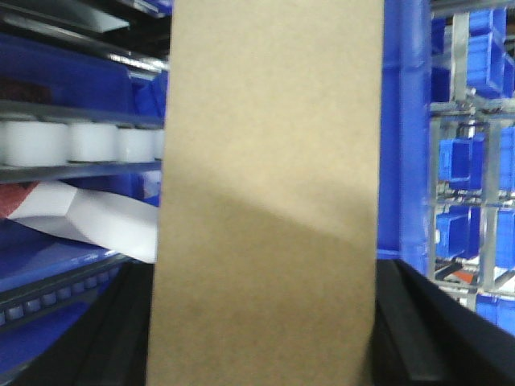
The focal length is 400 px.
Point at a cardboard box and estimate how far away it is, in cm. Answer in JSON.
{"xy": [269, 202], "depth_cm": 9.2}
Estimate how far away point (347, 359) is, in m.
0.09
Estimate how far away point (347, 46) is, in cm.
9.5
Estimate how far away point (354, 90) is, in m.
0.09
